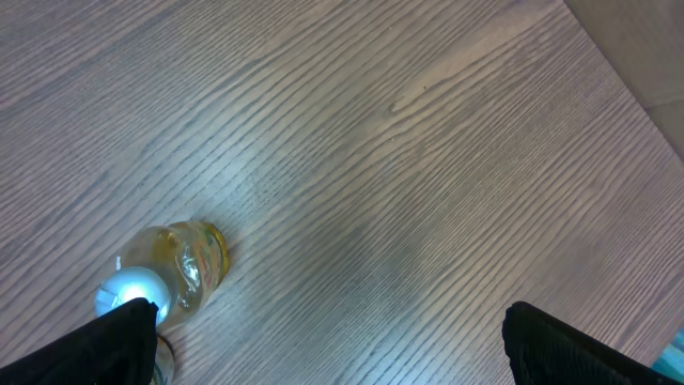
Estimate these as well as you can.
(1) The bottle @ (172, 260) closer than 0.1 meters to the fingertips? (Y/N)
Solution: N.
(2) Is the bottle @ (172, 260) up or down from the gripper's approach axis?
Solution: Down.
